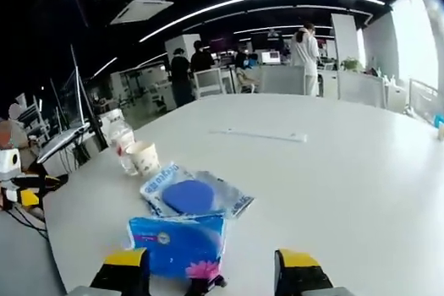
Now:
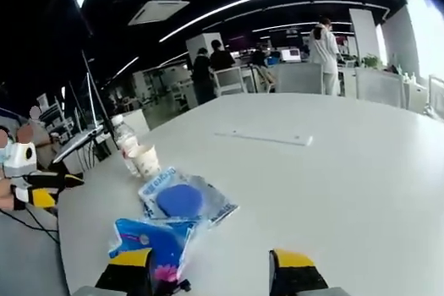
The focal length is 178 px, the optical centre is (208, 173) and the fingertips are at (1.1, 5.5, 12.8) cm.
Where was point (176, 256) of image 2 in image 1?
[210, 251]
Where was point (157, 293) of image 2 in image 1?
[189, 291]
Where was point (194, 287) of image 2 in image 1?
[229, 282]
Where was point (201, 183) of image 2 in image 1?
[210, 178]
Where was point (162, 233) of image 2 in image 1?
[187, 230]
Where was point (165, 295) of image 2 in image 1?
[200, 294]
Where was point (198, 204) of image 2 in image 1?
[210, 199]
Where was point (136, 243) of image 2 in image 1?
[151, 243]
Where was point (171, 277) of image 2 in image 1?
[211, 274]
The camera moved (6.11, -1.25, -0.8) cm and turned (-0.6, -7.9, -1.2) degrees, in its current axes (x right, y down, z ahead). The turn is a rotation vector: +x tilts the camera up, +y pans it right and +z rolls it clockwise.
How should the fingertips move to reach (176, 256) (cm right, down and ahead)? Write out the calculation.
In image 1: (210, 251)
Lens distortion: small
Corrected for the turn = (210, 251) rotated by (0.6, 7.9, 1.2) degrees = (233, 250)
Shift in x = 233 − 176 = 57 px
Pixels from centre = 233 − 208 = 25 px
Depth = (focal length × move right − pixels from centre × move ahead) / shift = (178 × 6.11 − 25 × (-0.8)) / 57 = (1087.58 − (-20)) / 57 = 1107.58 / 57 = 19.4 cm
Right of the camera ≈ -3.8 cm
Down from the camera ≈ 9.9 cm
From the fingertips = (right, down, depth) − fingertips = (-3.8, 9.9, 19.4) − (1.1, 5.5, 12.8) = (-4.9, 4.4, 6.6) cm
Would closing now pinch that exact spot? no
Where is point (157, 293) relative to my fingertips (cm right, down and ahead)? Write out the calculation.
In image 1: (189, 291)
Lens distortion: too large to triangulate
Estimated depth ≈ 17.4 cm
Right of the camera ≈ -6.2 cm
Down from the camera ≈ 14.5 cm
From the fingertips = (right, down, depth) − fingertips = (-6.2, 14.5, 17.4) − (1.1, 5.5, 12.8) = (-7.3, 9.0, 4.6) cm
Would closing now pinch that exact spot? no
